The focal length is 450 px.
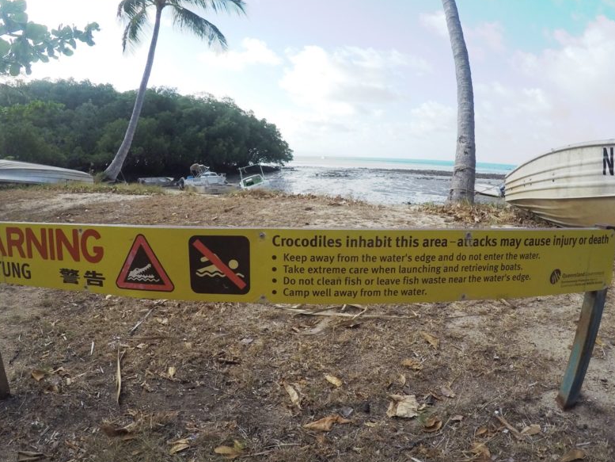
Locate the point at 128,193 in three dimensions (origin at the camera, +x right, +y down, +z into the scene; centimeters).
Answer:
(-405, -84, 986)

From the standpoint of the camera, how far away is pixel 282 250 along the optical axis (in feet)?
6.58

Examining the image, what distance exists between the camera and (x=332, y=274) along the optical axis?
2.04 m

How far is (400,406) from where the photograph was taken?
2.51 metres

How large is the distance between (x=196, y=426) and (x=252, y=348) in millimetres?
785

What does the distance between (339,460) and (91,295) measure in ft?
9.11

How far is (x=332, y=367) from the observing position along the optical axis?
2842mm

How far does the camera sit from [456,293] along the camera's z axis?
2151 mm

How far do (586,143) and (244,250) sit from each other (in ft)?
16.9

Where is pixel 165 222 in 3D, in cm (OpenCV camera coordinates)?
(-197, -12, 606)

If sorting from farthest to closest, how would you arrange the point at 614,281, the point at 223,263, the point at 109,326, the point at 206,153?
the point at 206,153, the point at 614,281, the point at 109,326, the point at 223,263

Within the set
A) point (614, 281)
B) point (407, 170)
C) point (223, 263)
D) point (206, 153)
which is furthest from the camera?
point (407, 170)

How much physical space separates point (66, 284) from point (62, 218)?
539 centimetres

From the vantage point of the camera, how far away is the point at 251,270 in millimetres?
2019

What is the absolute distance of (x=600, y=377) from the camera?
2.87m

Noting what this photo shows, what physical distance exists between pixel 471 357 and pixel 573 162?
13.1 ft

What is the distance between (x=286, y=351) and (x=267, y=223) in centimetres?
285

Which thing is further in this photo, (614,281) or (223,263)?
(614,281)

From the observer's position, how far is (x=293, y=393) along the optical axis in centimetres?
258

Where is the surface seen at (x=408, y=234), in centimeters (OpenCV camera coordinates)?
(45, 2, 203)

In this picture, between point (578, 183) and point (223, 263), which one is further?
point (578, 183)

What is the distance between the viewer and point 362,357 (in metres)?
2.96

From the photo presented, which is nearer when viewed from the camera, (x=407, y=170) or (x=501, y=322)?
(x=501, y=322)
